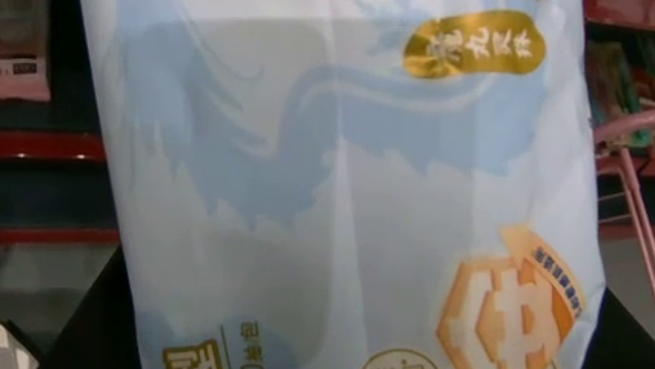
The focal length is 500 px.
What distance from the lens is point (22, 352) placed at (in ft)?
2.654

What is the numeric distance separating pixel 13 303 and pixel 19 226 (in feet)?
0.548

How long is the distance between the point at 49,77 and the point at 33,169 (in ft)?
1.406

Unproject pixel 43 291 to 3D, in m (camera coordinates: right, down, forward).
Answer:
(-0.595, 0.225, 1.009)

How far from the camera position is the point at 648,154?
1.012 metres

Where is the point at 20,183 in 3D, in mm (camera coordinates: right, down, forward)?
(-621, -1, 965)

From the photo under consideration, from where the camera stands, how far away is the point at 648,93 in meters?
1.059

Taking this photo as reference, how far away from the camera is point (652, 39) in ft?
3.633

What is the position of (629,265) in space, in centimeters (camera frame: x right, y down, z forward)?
(88.0, 23.6, 153.8)

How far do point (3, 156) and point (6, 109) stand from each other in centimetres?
6.7

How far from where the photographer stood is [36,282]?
3.301ft

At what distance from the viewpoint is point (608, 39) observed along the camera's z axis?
3.461ft

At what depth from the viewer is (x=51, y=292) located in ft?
3.325

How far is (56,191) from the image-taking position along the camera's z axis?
986 millimetres

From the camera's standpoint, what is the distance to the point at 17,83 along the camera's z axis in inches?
24.13

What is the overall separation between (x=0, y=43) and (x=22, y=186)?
1.454ft
